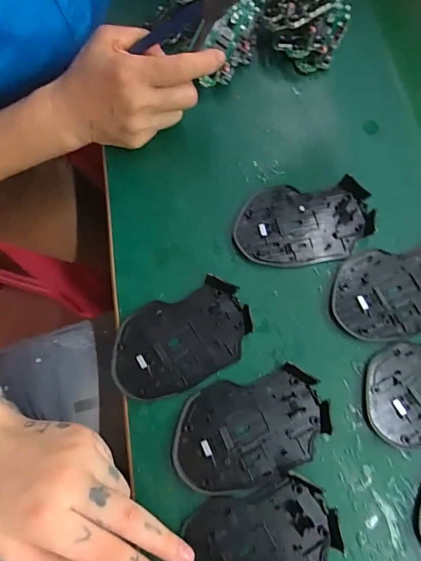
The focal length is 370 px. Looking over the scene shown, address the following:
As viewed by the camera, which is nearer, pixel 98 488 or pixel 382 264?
pixel 98 488

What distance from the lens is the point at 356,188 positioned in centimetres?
32.4

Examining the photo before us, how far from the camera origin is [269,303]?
0.309 meters

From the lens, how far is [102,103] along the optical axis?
1.032 feet

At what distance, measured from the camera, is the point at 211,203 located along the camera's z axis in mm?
332

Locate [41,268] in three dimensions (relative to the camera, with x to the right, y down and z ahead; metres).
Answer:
(-0.382, -0.028, 0.842)

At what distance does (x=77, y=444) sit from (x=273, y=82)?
0.367m

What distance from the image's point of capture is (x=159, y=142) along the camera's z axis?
0.351m

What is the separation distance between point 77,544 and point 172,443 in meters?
0.087

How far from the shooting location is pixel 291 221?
0.327m

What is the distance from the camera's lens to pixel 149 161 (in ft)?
1.138

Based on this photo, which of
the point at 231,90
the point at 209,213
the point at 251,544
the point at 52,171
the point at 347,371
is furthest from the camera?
the point at 52,171

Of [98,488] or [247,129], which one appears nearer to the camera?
[98,488]

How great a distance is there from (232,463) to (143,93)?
0.295m

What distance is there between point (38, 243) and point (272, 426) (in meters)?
0.495

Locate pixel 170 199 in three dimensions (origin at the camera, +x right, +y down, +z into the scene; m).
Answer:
(-0.035, -0.073, 0.335)

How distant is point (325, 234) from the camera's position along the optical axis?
0.322m

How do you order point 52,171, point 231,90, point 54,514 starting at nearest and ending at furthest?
point 54,514, point 231,90, point 52,171

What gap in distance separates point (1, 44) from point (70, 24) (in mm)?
72

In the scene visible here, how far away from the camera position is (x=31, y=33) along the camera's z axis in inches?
12.26

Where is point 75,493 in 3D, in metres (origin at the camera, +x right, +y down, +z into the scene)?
(-0.082, 0.130, 0.228)

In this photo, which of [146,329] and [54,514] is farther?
[146,329]

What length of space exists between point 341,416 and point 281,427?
0.047m
